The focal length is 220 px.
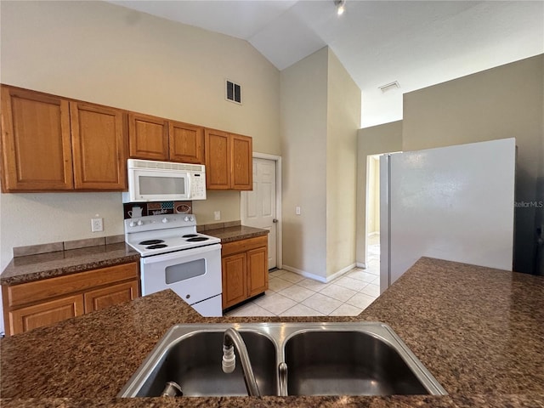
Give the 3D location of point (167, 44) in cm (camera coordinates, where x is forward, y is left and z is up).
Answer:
(265, 128, 194)

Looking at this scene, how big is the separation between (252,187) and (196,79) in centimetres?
167

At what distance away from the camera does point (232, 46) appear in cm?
328

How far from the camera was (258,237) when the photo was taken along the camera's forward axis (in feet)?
9.50

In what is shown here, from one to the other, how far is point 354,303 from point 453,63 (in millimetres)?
4042

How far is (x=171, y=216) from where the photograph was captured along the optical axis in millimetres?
2662

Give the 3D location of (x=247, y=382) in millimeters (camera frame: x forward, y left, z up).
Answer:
(542, 60, -444)

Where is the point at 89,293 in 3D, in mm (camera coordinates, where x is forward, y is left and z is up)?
(1685, 1412, -694)

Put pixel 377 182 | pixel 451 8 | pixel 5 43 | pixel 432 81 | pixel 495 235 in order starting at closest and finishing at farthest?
pixel 495 235 < pixel 5 43 < pixel 451 8 < pixel 432 81 < pixel 377 182

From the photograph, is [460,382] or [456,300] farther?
[456,300]

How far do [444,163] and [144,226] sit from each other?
9.46ft

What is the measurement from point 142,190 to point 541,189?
144 inches

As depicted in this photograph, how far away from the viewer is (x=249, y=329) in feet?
2.71

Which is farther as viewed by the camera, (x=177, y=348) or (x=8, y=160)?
(x=8, y=160)

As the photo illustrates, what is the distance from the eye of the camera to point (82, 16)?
6.87 ft

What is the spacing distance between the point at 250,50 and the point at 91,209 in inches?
126

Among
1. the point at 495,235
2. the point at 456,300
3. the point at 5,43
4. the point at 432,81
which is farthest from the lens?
the point at 432,81

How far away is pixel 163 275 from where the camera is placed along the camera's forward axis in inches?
77.8

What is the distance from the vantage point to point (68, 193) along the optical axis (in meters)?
2.05

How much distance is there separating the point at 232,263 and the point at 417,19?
3.83 m

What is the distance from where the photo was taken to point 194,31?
287 centimetres

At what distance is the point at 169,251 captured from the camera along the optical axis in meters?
2.02
